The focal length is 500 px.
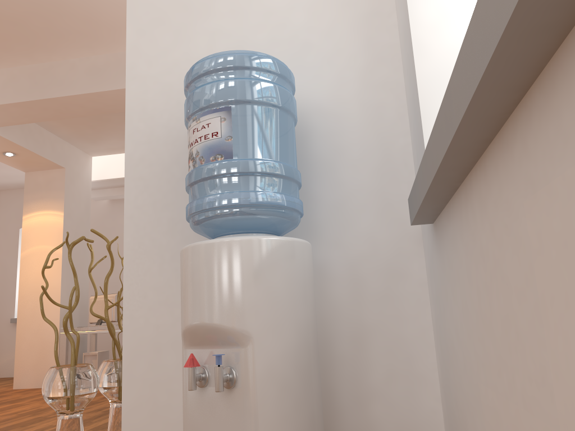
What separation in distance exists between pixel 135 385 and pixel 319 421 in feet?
2.49

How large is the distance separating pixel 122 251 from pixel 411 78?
312 inches

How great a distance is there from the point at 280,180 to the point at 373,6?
93 centimetres

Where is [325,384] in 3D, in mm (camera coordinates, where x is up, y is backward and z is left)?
(-579, -1708, -132)

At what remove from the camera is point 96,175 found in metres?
9.17

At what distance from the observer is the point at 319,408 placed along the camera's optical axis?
141cm

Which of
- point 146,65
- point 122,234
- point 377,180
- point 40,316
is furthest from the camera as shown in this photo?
point 122,234

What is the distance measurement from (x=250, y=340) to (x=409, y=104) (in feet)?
3.37

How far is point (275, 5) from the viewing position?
2.03 m

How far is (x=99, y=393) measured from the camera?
5.61 m

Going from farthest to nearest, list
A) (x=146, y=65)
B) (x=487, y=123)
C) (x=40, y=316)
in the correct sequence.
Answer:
1. (x=40, y=316)
2. (x=146, y=65)
3. (x=487, y=123)

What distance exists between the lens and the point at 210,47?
6.69 ft

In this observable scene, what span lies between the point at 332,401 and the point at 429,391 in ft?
1.06

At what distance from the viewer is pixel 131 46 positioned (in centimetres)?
210

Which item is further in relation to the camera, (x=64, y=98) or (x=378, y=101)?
(x=64, y=98)

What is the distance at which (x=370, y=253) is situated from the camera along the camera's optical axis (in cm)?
177

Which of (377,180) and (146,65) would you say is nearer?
(377,180)

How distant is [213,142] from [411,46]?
2.32 feet

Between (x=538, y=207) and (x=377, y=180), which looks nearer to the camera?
(x=538, y=207)

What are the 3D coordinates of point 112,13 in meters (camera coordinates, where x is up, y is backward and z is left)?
(1.77, -4.36, 1.54)

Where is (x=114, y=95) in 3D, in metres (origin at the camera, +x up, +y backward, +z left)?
(1.21, -5.03, 1.75)

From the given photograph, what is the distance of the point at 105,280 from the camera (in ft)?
7.07

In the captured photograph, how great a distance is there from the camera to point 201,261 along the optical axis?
1.40m
